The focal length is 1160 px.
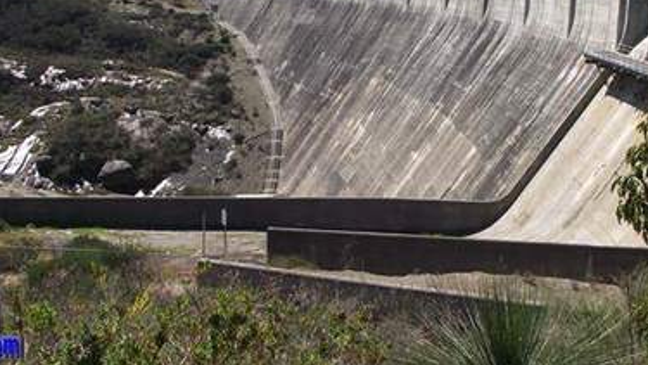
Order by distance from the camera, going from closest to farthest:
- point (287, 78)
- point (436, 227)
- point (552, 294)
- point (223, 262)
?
point (552, 294), point (223, 262), point (436, 227), point (287, 78)

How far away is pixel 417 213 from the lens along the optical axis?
82.9 feet

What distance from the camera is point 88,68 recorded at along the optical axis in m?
55.5

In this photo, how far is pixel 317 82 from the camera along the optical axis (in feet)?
154

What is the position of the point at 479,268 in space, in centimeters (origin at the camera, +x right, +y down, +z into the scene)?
(255, 141, 1887)

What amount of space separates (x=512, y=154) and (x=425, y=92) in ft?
29.8

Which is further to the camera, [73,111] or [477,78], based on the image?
[73,111]

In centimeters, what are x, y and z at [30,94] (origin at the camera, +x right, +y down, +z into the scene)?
(-1288, -388, 5143)

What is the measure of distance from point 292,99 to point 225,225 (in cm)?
2410

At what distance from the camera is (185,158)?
4354 cm

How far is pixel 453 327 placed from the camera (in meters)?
8.83

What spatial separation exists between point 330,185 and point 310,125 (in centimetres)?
759

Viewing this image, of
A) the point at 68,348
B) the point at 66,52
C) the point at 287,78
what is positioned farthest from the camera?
the point at 66,52

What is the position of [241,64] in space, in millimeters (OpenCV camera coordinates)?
(-4232, -6013, 59316)

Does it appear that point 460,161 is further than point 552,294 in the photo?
Yes

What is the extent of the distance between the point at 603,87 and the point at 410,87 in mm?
12882

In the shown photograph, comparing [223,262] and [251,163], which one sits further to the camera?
[251,163]

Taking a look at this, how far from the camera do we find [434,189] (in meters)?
29.1

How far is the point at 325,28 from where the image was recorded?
53948mm

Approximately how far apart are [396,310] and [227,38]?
1990 inches

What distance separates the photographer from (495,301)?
8096mm

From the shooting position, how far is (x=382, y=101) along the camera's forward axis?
37.8m

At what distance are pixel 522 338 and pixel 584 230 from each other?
1273 centimetres
